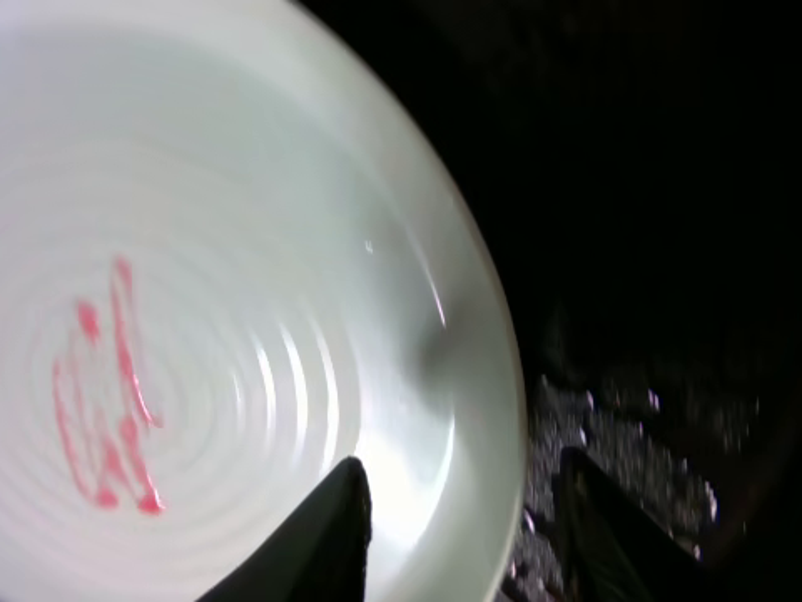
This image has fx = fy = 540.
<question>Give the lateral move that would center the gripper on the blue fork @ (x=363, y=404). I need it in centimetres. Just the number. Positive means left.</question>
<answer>Not in the image</answer>
